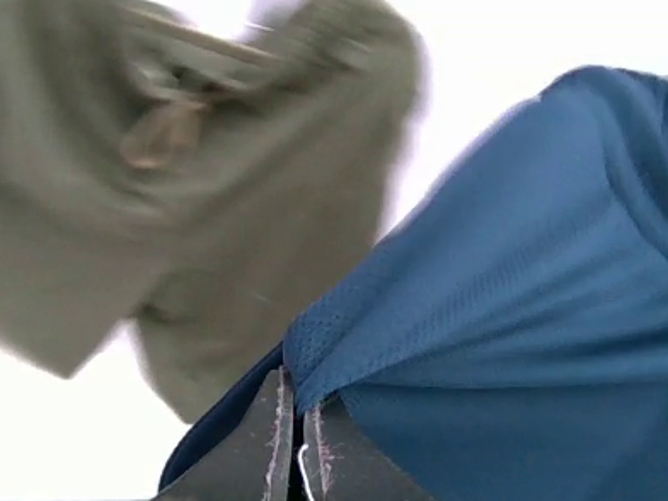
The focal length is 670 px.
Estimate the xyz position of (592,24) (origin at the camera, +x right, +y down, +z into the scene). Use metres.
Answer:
(0.269, -0.235, 0.722)

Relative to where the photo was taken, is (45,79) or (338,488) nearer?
(338,488)

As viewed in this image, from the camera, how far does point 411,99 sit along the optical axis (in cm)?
54.7

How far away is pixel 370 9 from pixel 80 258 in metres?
0.325

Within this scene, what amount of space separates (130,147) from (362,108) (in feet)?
0.599

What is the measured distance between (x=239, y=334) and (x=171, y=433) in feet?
0.391

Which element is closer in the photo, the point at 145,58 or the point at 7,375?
the point at 145,58

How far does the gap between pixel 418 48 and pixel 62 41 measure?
269mm

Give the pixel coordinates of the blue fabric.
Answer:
[581, 334]

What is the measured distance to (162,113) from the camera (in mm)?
495

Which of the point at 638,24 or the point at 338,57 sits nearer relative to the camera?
the point at 338,57

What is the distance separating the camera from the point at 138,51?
1.587ft

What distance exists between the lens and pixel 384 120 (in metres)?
0.545

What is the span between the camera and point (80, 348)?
24.97 inches

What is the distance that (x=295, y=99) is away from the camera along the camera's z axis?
1.732 feet

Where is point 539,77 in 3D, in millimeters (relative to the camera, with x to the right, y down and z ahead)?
(225, -189, 753)

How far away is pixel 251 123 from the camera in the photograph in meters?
0.534

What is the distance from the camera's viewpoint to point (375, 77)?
1.738ft
